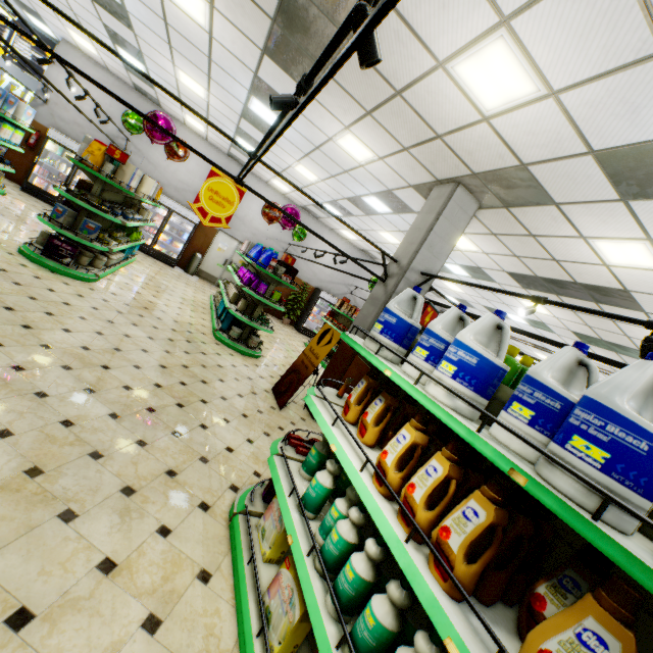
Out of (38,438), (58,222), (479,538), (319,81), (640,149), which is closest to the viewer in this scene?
(479,538)

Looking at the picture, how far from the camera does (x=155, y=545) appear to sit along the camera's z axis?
7.50 feet

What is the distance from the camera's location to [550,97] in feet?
10.9

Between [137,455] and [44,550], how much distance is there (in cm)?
107

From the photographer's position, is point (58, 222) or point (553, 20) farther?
point (58, 222)

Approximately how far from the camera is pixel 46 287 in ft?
16.8

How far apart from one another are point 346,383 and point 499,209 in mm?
4767

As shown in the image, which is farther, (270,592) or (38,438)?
(38,438)

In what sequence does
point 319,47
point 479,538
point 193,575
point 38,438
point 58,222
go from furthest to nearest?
1. point 58,222
2. point 319,47
3. point 38,438
4. point 193,575
5. point 479,538

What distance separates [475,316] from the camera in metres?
4.50

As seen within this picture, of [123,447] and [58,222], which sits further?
[58,222]

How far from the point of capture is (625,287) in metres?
5.89

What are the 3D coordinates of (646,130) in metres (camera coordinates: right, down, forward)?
(3.04, -1.87, 3.10)

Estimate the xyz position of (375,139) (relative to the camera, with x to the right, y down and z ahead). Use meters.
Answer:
(0.89, -3.38, 5.90)

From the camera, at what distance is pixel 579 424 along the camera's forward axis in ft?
3.76

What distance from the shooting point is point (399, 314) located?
91.5 inches

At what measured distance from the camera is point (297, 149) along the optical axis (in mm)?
8461

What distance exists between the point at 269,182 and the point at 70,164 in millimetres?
6975

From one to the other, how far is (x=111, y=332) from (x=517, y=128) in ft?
20.2

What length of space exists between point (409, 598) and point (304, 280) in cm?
1490

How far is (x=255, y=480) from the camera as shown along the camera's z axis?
11.7 feet

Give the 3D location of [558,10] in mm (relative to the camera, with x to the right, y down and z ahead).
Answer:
(1855, -2524, 2609)

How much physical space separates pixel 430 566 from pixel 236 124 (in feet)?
35.6
